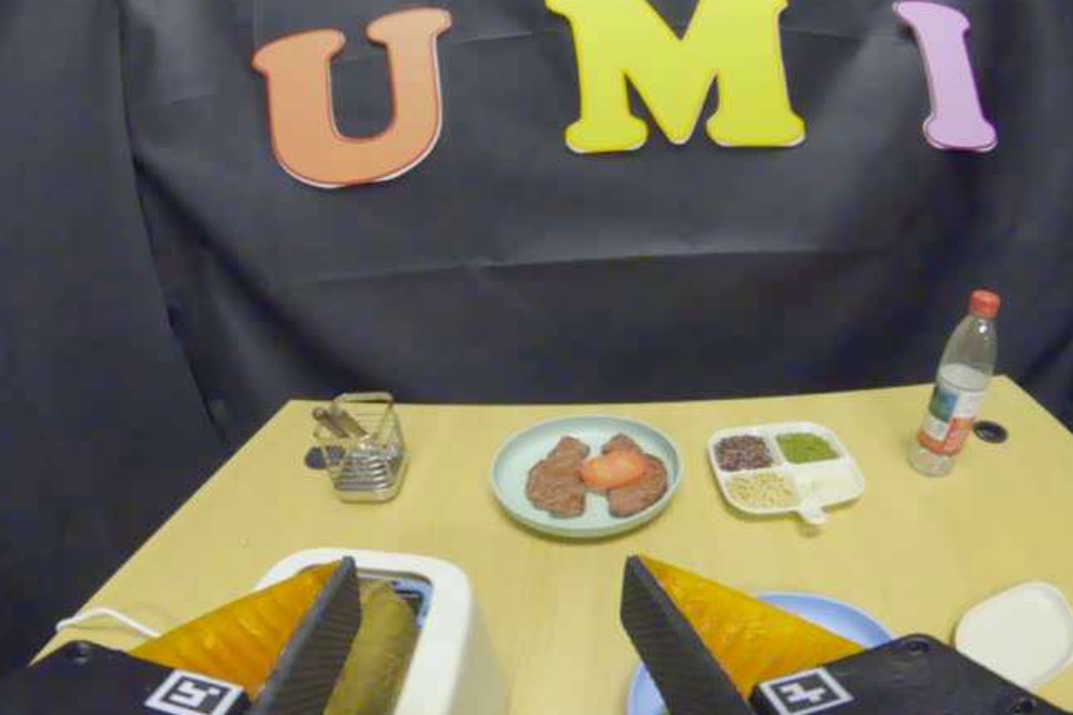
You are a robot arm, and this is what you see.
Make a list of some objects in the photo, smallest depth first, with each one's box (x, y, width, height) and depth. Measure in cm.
1. white divided tray: [706, 422, 159, 103]; 46.9 cm
2. metal wire basket: [315, 393, 93, 109]; 52.5 cm
3. brown meat piece: [525, 435, 63, 83]; 54.5 cm
4. light green plate: [490, 415, 191, 123]; 58.3 cm
5. orange letter U: [252, 8, 200, 180]; 74.1 cm

